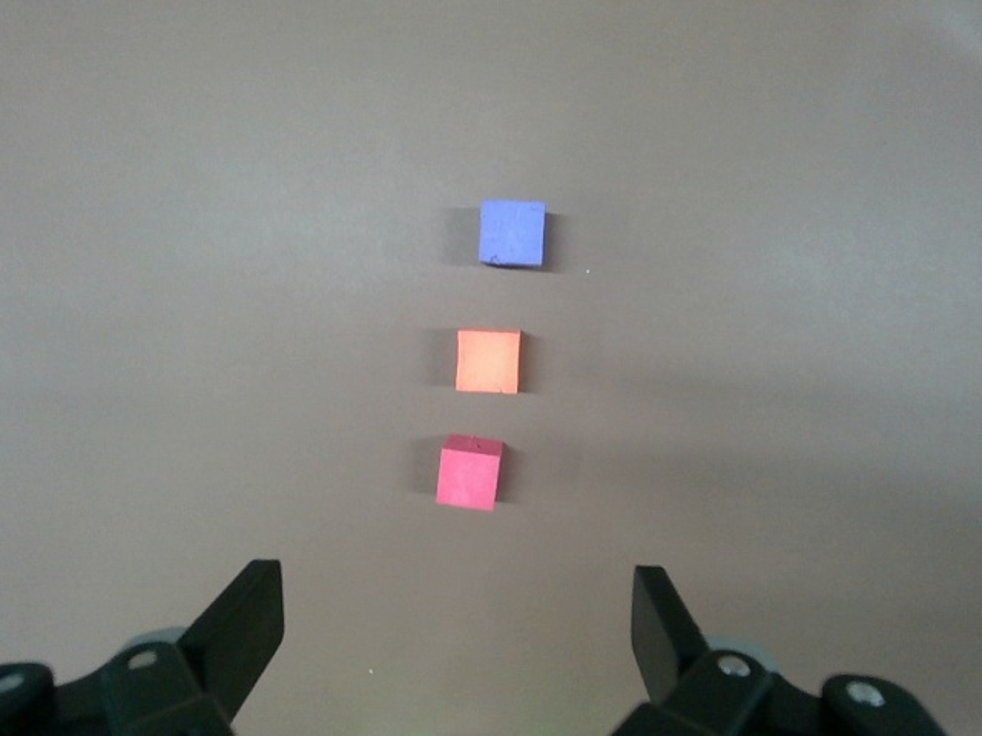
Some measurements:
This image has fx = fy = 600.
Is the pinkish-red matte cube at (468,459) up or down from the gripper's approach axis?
down
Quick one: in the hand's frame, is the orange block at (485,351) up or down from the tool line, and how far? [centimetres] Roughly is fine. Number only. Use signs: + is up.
5
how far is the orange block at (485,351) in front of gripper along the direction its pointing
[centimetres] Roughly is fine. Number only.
43
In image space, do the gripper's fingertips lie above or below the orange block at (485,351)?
below
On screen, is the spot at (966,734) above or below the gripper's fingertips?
below
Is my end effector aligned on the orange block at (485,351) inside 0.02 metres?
no
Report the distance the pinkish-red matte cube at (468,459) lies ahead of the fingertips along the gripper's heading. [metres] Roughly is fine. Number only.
0.44
